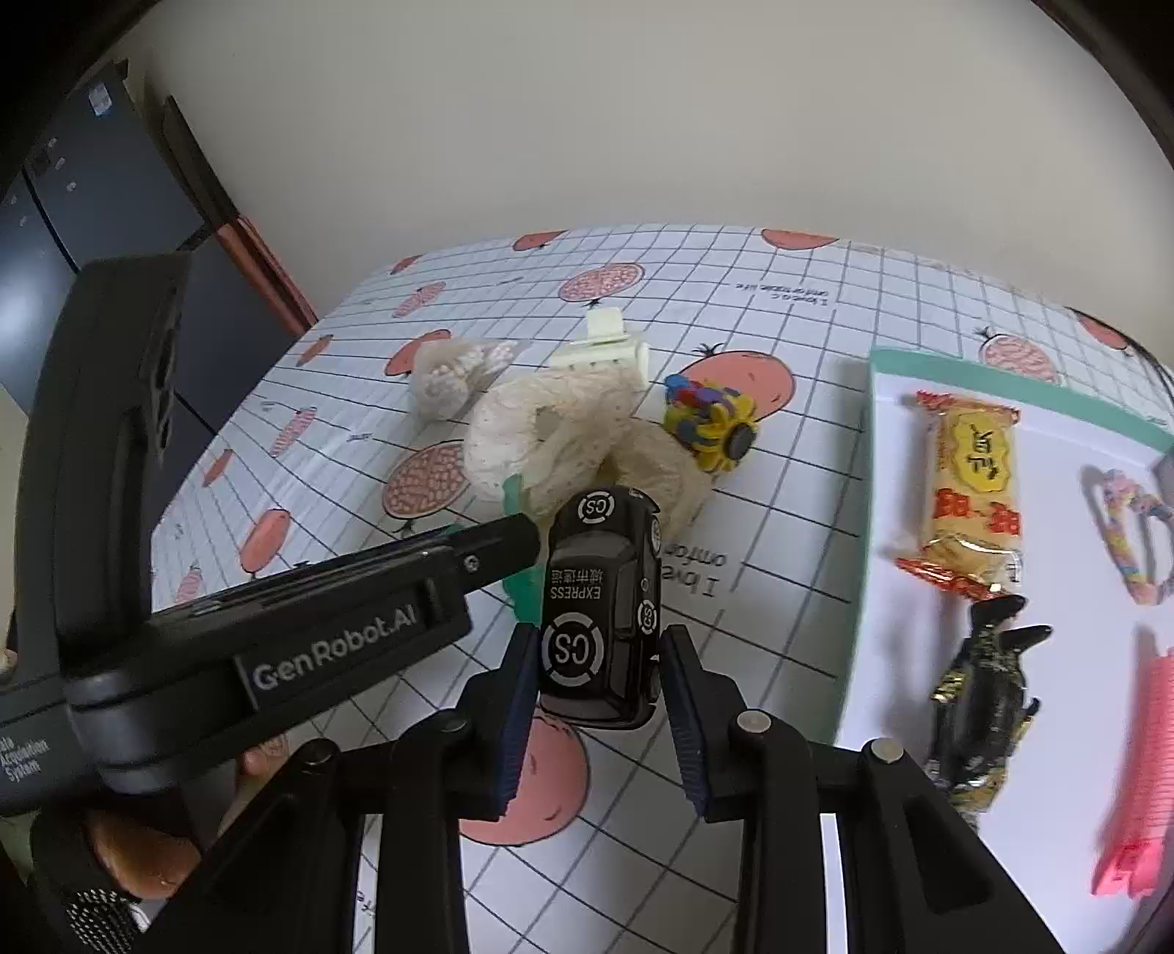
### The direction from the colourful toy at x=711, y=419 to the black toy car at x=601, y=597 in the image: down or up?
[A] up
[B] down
[B] down

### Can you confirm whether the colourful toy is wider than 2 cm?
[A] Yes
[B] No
[A] Yes

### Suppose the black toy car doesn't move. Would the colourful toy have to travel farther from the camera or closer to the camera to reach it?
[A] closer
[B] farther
[A] closer

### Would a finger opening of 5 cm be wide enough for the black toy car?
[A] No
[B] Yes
[B] Yes

